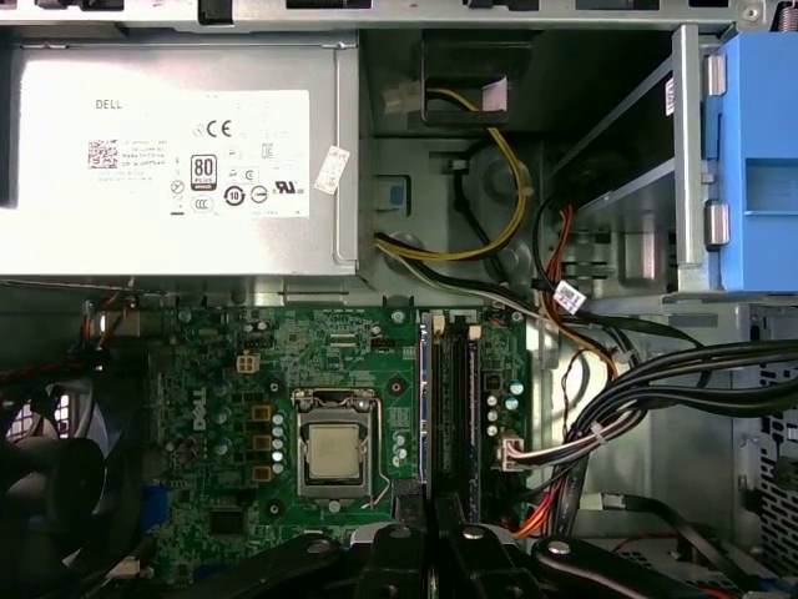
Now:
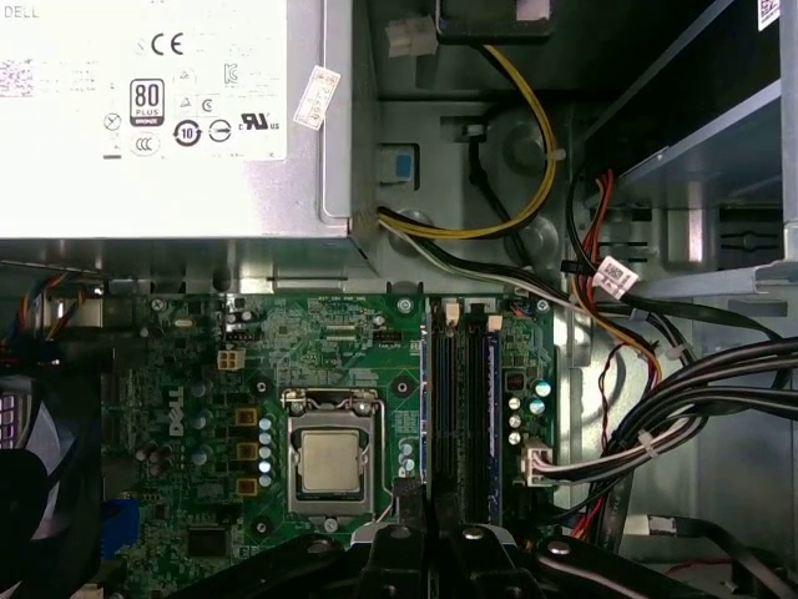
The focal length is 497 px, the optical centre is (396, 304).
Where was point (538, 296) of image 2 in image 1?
[512, 308]
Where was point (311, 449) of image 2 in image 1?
[317, 441]
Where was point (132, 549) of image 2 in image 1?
[162, 528]
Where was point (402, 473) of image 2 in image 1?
[395, 461]
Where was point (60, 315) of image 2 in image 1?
[103, 325]
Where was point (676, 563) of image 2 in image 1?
[630, 537]
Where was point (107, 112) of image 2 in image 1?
[173, 180]
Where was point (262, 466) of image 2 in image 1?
[275, 455]
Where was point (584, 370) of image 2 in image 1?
[553, 371]
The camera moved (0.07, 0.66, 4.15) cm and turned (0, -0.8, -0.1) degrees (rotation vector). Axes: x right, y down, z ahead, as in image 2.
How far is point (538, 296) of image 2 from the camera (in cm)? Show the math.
In image 1: (512, 308)
Lens distortion: small
Without the rotation = (512, 308) rotated by (0, 0.8, 0.1) degrees = (519, 308)
Disparity in x = 519 − 538 = -19 px
Pixels from centre = 519 − 396 = 123 px
Depth = (focal length × move right − pixels from centre × move ahead) / disparity = (497 × 0.07 − 123 × 4.15) / (-19) = (34.79 − 510.45) / (-19) = -475.66 / (-19) = 25.0 cm
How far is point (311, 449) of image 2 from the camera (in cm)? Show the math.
In image 1: (317, 441)
Lens distortion: small
Without the rotation = (317, 441) rotated by (0, 0.8, 0.1) degrees = (324, 441)
Disparity in x = 324 − 311 = 13 px
Pixels from centre = 324 − 396 = -72 px
Depth = (focal length × move right − pixels from centre × move ahead) / disparity = (497 × 0.07 − (-72) × 4.15) / 13 = (34.79 − (-298.8)) / 13 = 333.59 / 13 = 25.7 cm
